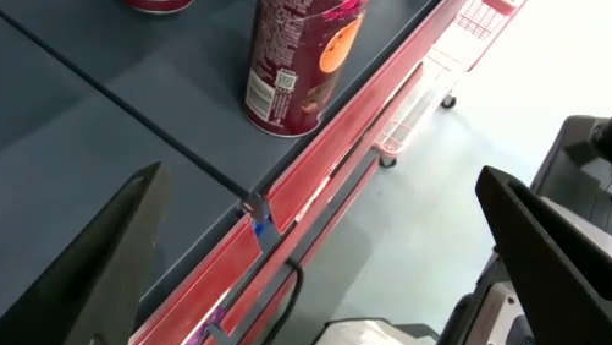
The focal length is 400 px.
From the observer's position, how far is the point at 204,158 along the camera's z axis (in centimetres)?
28.1

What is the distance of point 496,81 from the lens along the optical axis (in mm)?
2030

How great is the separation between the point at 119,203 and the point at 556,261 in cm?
10.5

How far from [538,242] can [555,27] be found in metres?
2.889

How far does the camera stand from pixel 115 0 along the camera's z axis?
347 millimetres

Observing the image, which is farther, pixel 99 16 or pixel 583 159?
pixel 583 159

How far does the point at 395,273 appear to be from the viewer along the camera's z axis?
4.282 ft

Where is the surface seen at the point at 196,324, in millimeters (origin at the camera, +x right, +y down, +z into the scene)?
(-70, 97, 246)

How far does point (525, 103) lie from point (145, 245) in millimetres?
2227

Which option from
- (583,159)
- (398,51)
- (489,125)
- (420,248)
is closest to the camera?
(398,51)

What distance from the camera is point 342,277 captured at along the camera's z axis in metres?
1.235

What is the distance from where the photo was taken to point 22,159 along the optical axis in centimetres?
25.0

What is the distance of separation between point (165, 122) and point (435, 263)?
49.82 inches

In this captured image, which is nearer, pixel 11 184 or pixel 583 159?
pixel 11 184

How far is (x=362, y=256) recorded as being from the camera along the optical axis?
1298mm

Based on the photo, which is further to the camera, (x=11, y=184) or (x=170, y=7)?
(x=170, y=7)

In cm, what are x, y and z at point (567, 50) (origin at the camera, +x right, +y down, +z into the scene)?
(147.4, -68.2, 235.6)

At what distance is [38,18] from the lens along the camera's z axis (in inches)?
12.46

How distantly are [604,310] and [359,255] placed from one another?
124.8 cm

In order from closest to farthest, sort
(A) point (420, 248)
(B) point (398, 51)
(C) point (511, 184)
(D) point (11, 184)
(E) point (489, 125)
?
(C) point (511, 184) < (D) point (11, 184) < (B) point (398, 51) < (A) point (420, 248) < (E) point (489, 125)

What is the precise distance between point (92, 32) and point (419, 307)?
1.213m

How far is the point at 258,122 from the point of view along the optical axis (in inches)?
11.93

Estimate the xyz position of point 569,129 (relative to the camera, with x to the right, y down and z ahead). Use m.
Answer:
(0.379, -0.061, 0.594)
